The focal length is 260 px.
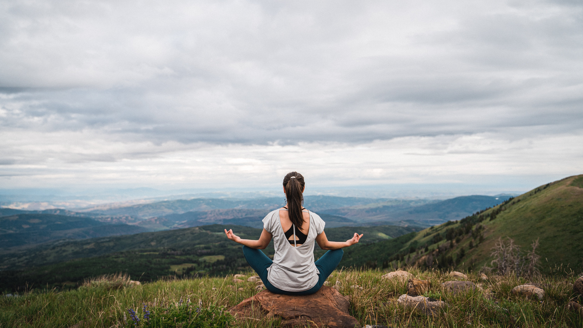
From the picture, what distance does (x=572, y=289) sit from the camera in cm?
610

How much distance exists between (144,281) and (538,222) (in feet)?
166

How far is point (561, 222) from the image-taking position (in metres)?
34.3

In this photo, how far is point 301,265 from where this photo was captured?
18.7 feet

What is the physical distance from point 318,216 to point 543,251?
39.1 metres

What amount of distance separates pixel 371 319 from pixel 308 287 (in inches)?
55.5

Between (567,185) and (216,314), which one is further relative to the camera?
(567,185)

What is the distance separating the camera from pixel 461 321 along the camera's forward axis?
16.2ft

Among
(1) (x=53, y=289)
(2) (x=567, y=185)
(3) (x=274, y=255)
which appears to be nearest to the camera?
(3) (x=274, y=255)

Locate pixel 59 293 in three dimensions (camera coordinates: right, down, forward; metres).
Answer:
(-7.18, 4.01, 8.20)

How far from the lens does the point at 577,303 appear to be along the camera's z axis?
523 cm

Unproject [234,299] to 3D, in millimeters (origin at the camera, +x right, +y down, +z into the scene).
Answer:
(-1489, 3537, 6910)

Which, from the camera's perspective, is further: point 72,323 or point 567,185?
point 567,185

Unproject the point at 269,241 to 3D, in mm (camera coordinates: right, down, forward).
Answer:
(-504, 1740, 5949)

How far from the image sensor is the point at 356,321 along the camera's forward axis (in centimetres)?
514

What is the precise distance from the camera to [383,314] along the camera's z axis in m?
5.55

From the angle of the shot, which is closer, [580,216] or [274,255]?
[274,255]

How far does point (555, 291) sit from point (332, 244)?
524cm

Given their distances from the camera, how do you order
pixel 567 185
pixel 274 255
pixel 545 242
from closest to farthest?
pixel 274 255 < pixel 545 242 < pixel 567 185

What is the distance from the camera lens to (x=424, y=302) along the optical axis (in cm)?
552

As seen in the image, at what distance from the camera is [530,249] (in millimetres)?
32281

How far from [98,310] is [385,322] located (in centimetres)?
642

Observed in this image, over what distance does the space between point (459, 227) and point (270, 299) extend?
240 ft
